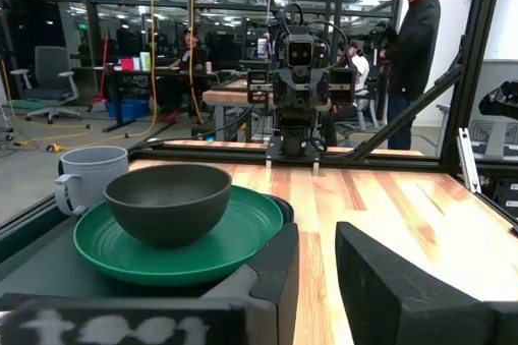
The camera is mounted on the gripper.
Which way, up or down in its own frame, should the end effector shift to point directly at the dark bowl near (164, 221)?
down

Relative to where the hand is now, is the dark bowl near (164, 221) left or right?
left

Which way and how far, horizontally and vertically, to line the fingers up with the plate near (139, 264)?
left: 7.3 in and down: 6.5 in

